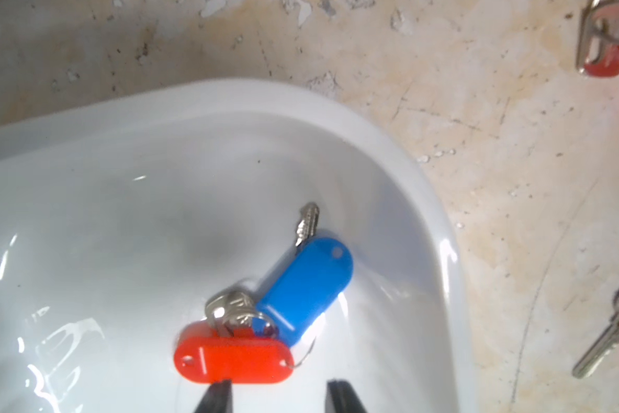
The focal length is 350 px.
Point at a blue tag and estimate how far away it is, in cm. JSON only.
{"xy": [316, 275], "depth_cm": 13.4}
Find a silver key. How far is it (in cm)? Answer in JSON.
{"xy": [309, 212], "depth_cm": 13.7}
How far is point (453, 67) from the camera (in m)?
0.132
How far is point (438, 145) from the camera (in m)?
0.137
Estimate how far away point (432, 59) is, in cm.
13.1
